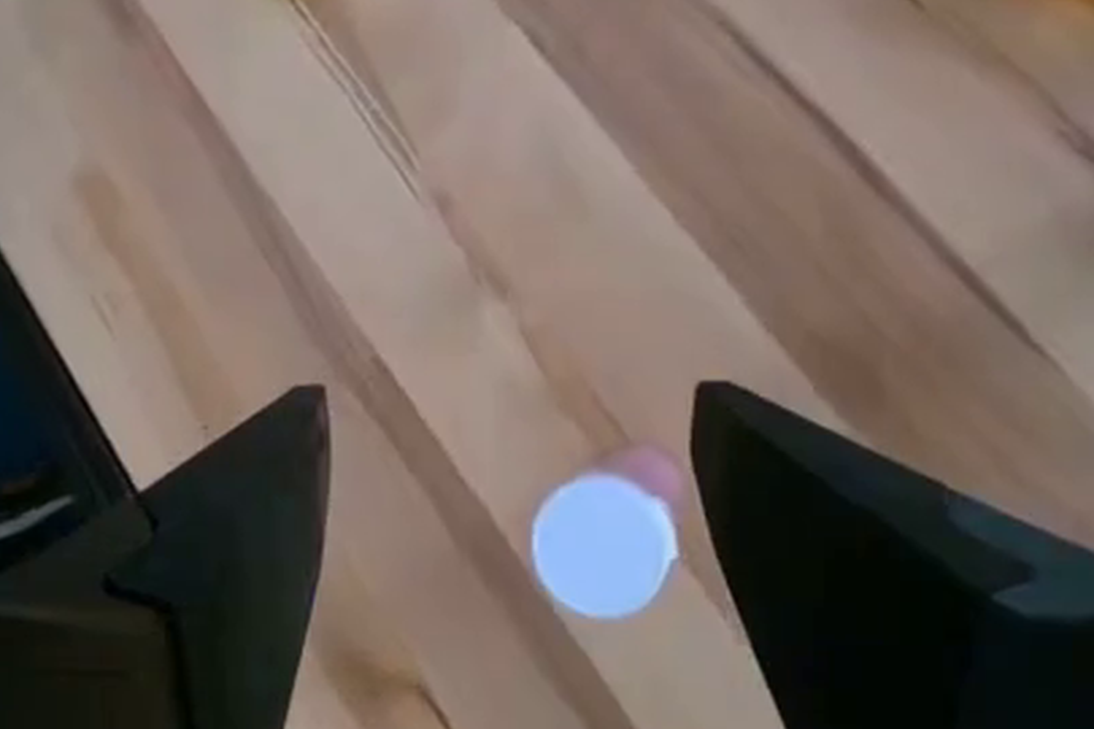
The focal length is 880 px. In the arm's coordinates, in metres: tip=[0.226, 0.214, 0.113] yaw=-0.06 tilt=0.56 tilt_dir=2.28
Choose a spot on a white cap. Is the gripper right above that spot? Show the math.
White cap: pixel (601, 525)
Where the gripper would land: (676, 355)
Offset right in the image ≈ -0.005 m
Offset up in the image ≈ -0.028 m
Image right, in the arm's axes = (cos(yaw), sin(yaw)) = (cos(-0.06), sin(-0.06)) = (0.998, -0.060)
Image up, in the arm's axes = (-sin(yaw), cos(yaw)) = (0.060, 0.998)
Move = offset right × image right + offset up × image up = -0.005 × (0.998, -0.060) + (-0.028) × (0.060, 0.998) = (-0.007, -0.028) m
New position = tip + move = (0.226, 0.214) + (-0.007, -0.028) = (0.219, 0.186) m
Length of the move = √((-0.007)² + (-0.028)²) = 0.029 m
Lined up (within 0.02 m)? 0.029 ≥ 0.02, so no
